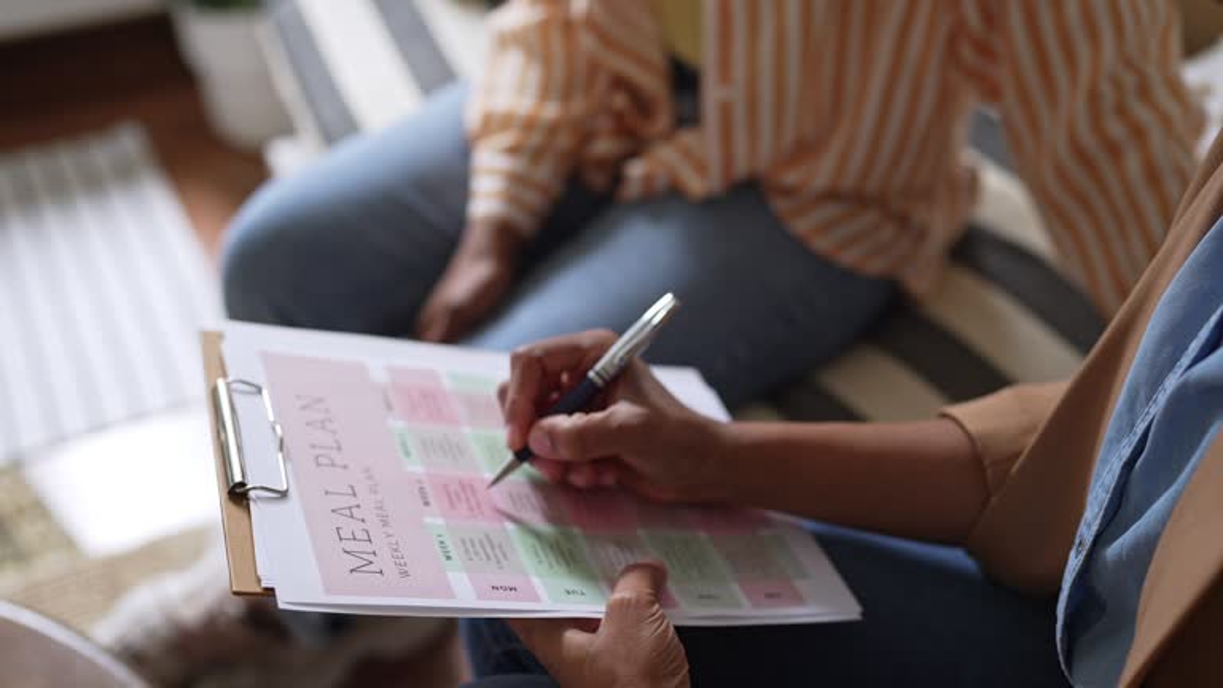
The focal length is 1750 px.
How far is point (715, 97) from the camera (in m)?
1.387
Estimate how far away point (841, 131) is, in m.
1.388
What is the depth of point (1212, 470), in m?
0.873
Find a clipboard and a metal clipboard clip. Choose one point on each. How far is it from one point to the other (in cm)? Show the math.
Clipboard: pixel (226, 475), depth ~ 97.9 cm
Metal clipboard clip: pixel (236, 437), depth ~ 100.1 cm
Difference in the image plane ~ 2.0 cm
Depth difference = 100.1 - 97.9 = 2.2 cm
Straight-line distance = sqrt(difference in the image plane**2 + depth difference**2) = sqrt(2.0**2 + 2.2**2) = 3.0 cm
